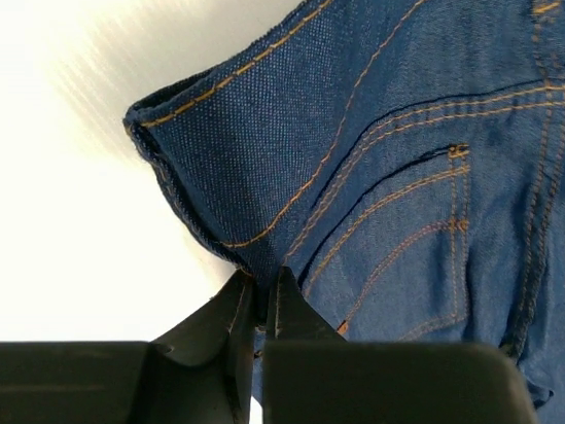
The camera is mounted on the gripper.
- What's the range from the camera to the spot at (459, 135), in metres?
- about 0.211 metres
- Report the depth difference of the spot at (324, 164) with respect to the spot at (250, 98). In metres, please.
- about 0.040 metres
- How far away from the viewer does the spot at (427, 43) sit, in metres?
- about 0.186 metres
